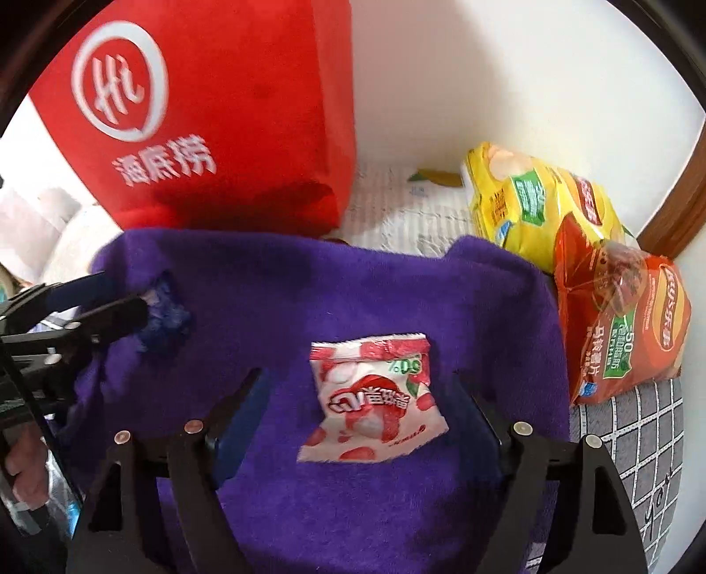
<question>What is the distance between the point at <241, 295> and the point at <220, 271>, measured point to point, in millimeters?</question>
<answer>Somewhere around 22 mm.</answer>
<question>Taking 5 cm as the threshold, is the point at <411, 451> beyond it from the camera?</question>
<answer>yes</answer>
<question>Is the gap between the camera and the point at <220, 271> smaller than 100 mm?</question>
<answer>no</answer>
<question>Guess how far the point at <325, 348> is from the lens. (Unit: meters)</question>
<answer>0.147 m.</answer>
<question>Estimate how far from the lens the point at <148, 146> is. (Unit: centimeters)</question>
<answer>The point at <148, 146> sits about 10.4 cm away.</answer>
